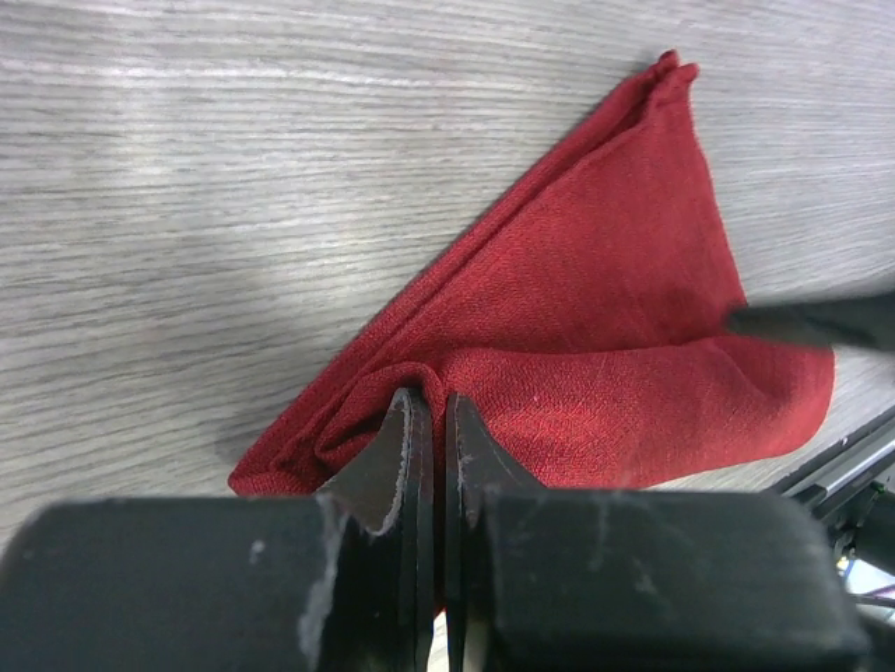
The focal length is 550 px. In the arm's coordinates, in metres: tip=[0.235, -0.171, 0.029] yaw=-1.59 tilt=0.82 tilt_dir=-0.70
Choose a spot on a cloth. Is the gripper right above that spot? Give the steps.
Cloth: at (574, 311)
Spot straight below the gripper: (399, 384)
Gap right in the image ≈ 0.069 m
Gap up in the image ≈ 0.015 m
Image right, in the arm's axes = (cos(yaw), sin(yaw)) = (cos(-1.59), sin(-1.59)) = (-0.019, -1.000)
Image up, in the arm's axes = (-sin(yaw), cos(yaw)) = (1.000, -0.019)
Move = gap right × image right + gap up × image up = 0.069 × (-0.019, -1.000) + 0.015 × (1.000, -0.019) = (0.014, -0.069) m
Target = tip + move = (0.235, -0.171) + (0.014, -0.069) = (0.249, -0.240) m
Distance to move = √(0.014² + (-0.069)²) = 0.070 m
Lined up (within 0.02 m)? 0.070 ≥ 0.02, so no
